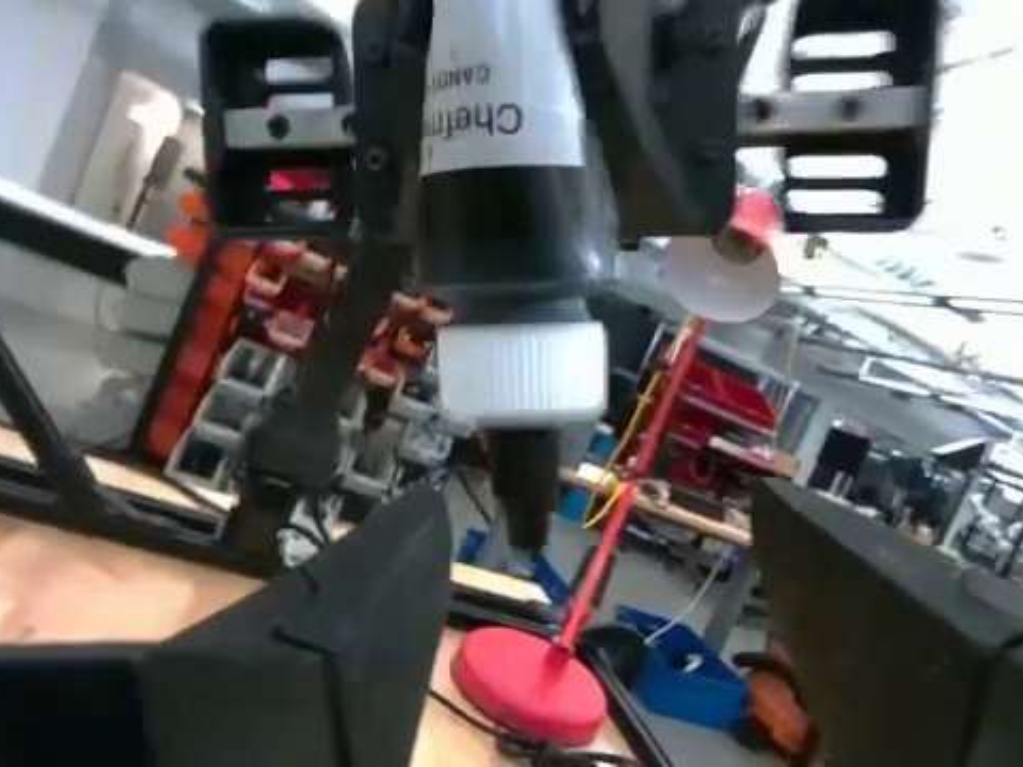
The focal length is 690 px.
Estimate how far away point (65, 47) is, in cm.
405.2
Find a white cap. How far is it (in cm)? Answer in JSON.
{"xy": [523, 371], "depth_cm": 10.1}
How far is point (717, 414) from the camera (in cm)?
388.3
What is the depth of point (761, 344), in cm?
533.0
